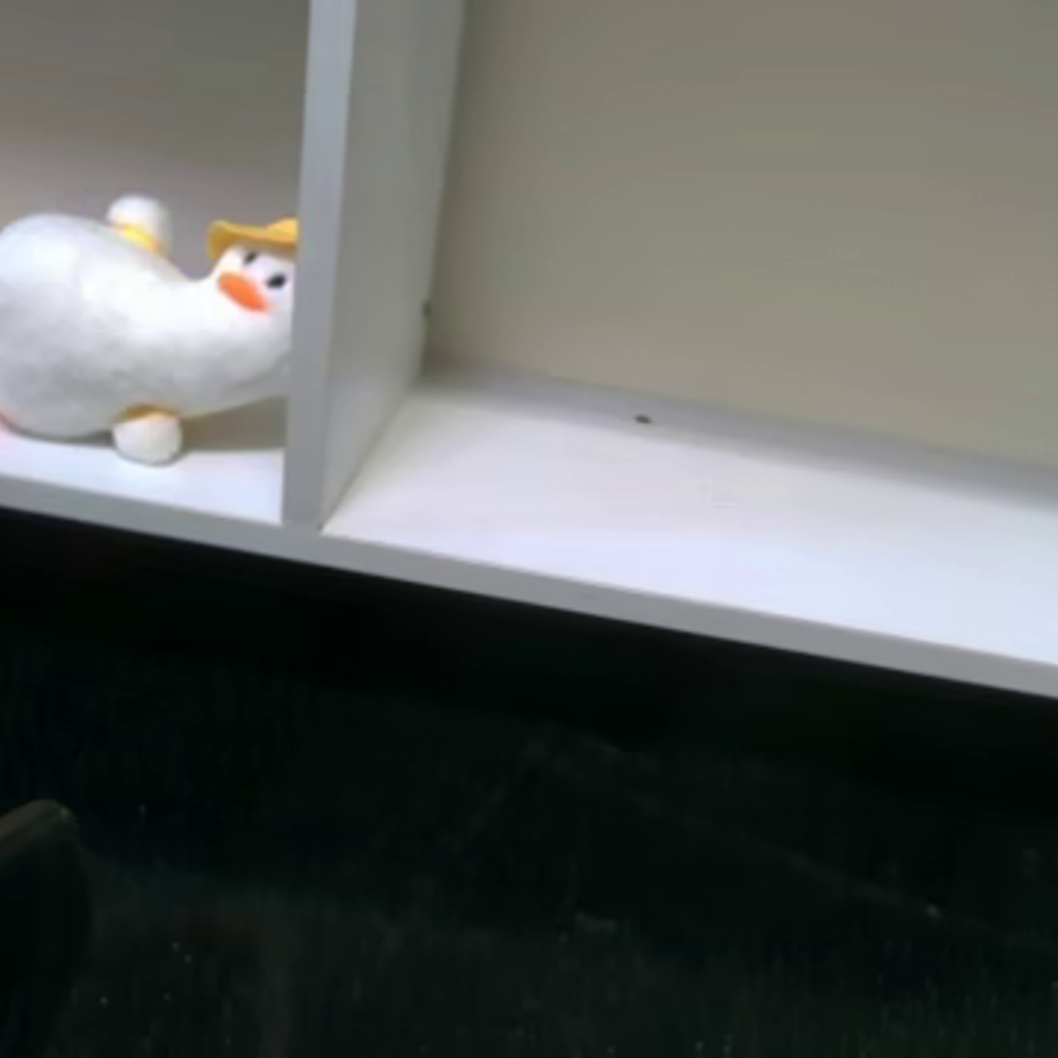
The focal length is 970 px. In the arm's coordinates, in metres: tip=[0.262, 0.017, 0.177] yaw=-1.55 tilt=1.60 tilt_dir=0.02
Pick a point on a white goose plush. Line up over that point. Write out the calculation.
White goose plush: at (116, 348)
Where the gripper would land: below the image
Error right in the image ≈ -0.140 m
Error up in the image ≈ 0.231 m
Image right, in the arm's axes = (cos(yaw), sin(yaw)) = (cos(-1.55), sin(-1.55)) = (0.021, -1.000)
Image up, in the arm's axes = (-sin(yaw), cos(yaw)) = (1.000, 0.021)
Move = error right × image right + error up × image up = -0.140 × (0.021, -1.000) + 0.231 × (1.000, 0.021) = (0.228, 0.145) m
New position = tip + move = (0.262, 0.017) + (0.228, 0.145) = (0.490, 0.162) m
Length of the move = √(0.228² + 0.145²) = 0.270 m
Lined up to begin with (within 0.02 m)? 0.270 ≥ 0.02, so no
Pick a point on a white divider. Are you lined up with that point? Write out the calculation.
White divider: at (383, 42)
Where the gripper would land: below the image
Error right in the image ≈ -0.061 m
Error up in the image ≈ 0.241 m
Image right, in the arm's axes = (cos(yaw), sin(yaw)) = (cos(-1.55), sin(-1.55)) = (0.021, -1.000)
Image up, in the arm's axes = (-sin(yaw), cos(yaw)) = (1.000, 0.021)
Move = error right × image right + error up × image up = -0.061 × (0.021, -1.000) + 0.241 × (1.000, 0.021) = (0.240, 0.066) m
New position = tip + move = (0.262, 0.017) + (0.240, 0.066) = (0.502, 0.083) m
Length of the move = √(0.240² + 0.066²) = 0.249 m
Lined up (within 0.02 m)? 0.249 ≥ 0.02, so no
